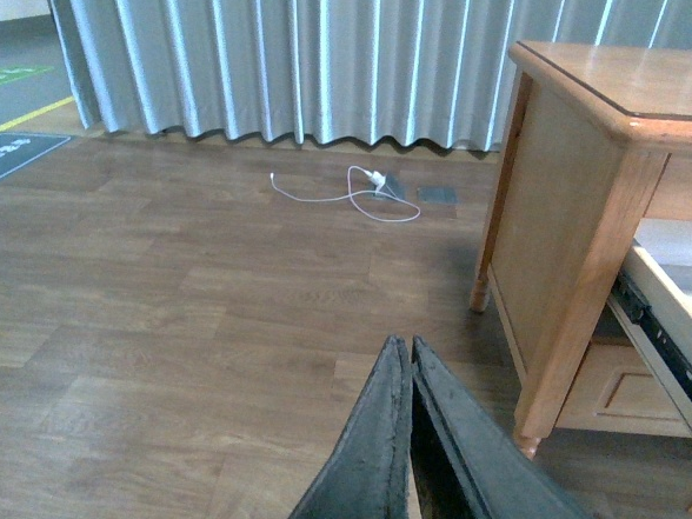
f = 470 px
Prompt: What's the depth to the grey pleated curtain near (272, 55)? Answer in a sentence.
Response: The grey pleated curtain near (272, 55) sits 163.0 cm from the camera.

